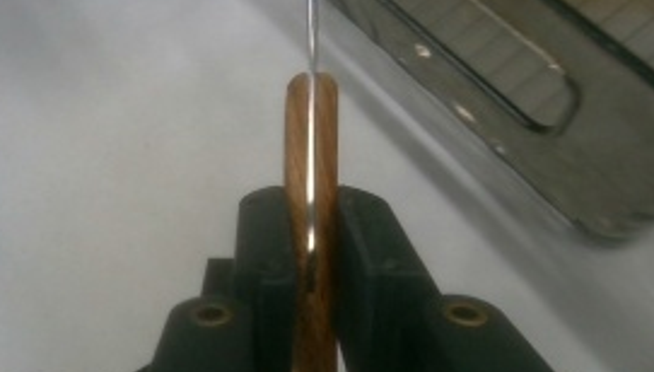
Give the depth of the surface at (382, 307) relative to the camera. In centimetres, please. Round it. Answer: 7
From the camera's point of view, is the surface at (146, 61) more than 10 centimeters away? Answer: Yes
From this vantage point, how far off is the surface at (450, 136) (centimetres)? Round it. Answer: 19
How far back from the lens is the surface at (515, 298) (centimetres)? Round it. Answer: 17
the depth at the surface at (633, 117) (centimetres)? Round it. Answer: 12
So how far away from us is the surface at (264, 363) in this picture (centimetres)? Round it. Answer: 7
